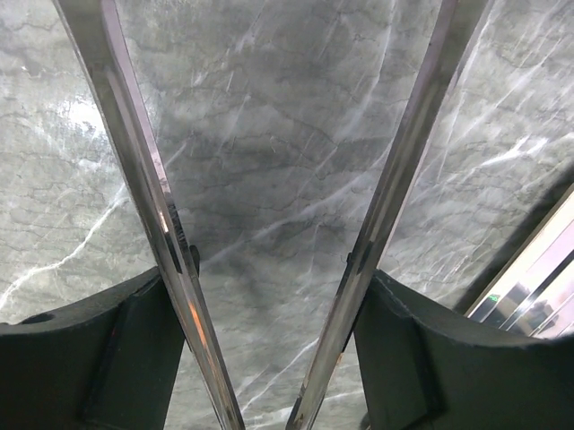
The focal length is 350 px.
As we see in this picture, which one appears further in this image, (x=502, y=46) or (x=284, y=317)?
(x=284, y=317)

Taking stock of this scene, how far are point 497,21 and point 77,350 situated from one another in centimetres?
15.0

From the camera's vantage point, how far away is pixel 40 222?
0.137m

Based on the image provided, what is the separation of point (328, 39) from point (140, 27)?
0.059 m

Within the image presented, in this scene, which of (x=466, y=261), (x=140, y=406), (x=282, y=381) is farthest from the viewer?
(x=282, y=381)

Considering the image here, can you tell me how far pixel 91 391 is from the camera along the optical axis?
0.232ft

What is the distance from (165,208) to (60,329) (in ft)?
0.155

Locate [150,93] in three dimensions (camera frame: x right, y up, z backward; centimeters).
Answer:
(-4.5, 4.1, -11.6)

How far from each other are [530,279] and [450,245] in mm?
55

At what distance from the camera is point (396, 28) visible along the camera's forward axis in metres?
0.113

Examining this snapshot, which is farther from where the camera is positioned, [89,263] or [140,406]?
[89,263]

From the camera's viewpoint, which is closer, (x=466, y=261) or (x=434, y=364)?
(x=434, y=364)

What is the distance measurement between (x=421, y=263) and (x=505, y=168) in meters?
0.055

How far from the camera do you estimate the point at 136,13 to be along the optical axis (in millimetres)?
104

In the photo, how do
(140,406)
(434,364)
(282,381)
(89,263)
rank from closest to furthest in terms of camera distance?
(434,364) → (140,406) → (89,263) → (282,381)

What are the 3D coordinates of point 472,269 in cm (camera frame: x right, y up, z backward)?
(9.3, -2.6, -17.3)

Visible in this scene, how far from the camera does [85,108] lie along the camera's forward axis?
11.7cm

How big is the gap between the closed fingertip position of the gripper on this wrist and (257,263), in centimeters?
1.1

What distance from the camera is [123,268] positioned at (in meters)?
0.152

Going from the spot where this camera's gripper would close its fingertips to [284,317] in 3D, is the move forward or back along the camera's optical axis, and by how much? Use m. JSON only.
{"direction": "forward", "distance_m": 0.029}

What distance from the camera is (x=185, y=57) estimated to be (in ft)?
0.366

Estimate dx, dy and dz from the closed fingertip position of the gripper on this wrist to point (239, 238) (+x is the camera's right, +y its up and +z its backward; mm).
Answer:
(-14, 9, -1)

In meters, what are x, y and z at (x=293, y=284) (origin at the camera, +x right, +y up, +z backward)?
(0.004, -0.032, -0.167)

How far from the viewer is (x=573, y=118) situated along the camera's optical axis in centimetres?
13.6

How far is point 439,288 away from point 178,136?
14.4 centimetres

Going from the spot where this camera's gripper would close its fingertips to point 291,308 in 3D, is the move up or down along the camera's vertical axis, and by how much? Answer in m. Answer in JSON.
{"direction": "down", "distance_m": 0.028}

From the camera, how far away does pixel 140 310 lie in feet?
0.304
